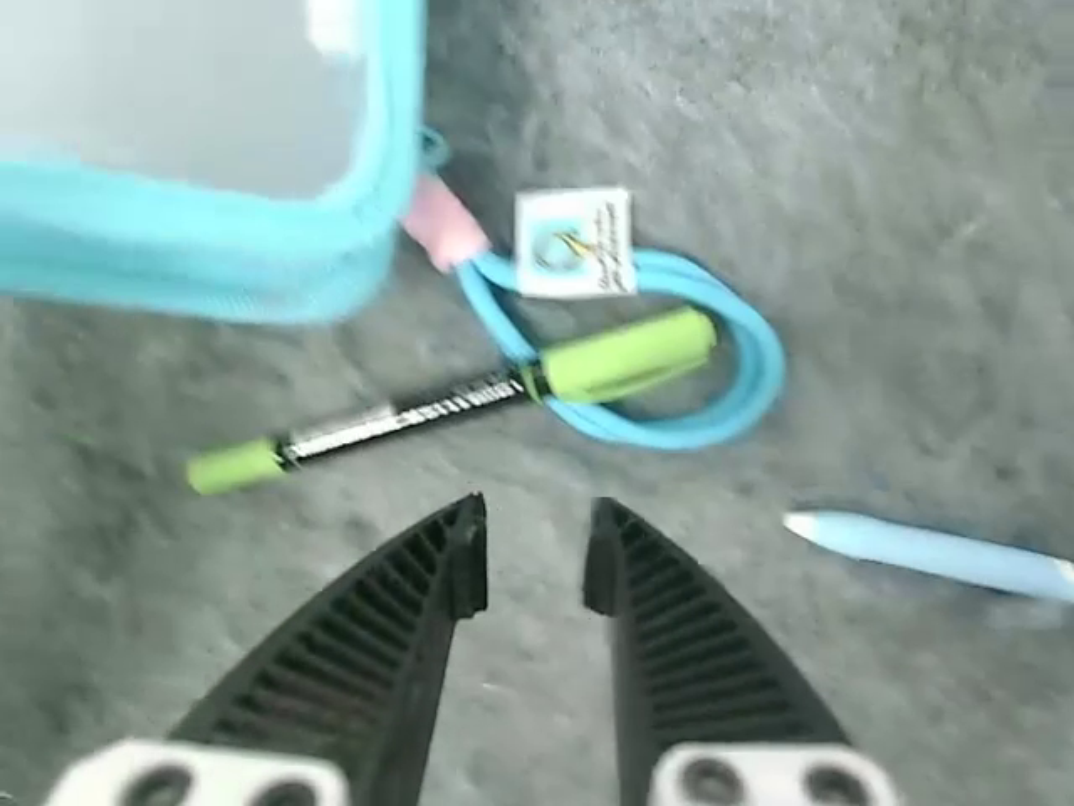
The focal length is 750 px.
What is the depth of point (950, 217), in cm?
19.7
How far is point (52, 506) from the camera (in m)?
0.211
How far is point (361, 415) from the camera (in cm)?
20.5
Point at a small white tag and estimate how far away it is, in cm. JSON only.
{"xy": [571, 240], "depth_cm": 19.7}
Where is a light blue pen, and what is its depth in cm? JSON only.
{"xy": [940, 551], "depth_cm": 19.8}
